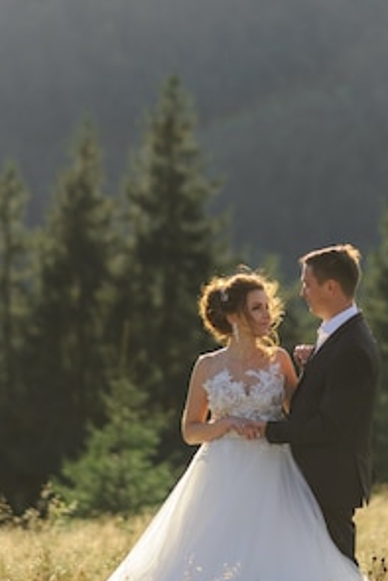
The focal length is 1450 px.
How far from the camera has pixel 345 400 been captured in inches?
295

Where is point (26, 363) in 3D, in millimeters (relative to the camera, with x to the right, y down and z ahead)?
(-4485, 1942, 39455)

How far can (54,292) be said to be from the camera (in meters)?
40.0

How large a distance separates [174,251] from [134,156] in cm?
330

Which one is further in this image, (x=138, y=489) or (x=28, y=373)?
(x=28, y=373)

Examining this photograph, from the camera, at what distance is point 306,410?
774 cm

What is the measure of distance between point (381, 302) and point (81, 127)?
1018 cm

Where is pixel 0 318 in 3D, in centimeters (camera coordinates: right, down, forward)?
(-533, 75, 4057)

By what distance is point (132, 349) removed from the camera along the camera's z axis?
3794 cm

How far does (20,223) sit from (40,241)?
2.23 metres

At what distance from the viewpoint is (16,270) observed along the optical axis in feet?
135

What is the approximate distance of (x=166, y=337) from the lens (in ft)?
125

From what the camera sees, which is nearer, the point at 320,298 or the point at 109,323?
the point at 320,298

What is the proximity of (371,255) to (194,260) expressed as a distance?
4.77 meters

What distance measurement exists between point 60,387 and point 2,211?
5.93 m

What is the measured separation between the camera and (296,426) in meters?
7.72

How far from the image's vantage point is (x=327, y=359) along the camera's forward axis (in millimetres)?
7575

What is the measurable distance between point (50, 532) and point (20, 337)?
26.7 m

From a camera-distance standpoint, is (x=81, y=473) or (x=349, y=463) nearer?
(x=349, y=463)

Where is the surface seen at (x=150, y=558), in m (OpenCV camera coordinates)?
(-0.23, 1.44, 7.95)

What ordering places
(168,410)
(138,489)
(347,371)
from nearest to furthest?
1. (347,371)
2. (138,489)
3. (168,410)

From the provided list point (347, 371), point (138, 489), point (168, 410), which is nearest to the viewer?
point (347, 371)

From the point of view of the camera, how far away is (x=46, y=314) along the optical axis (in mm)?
39841
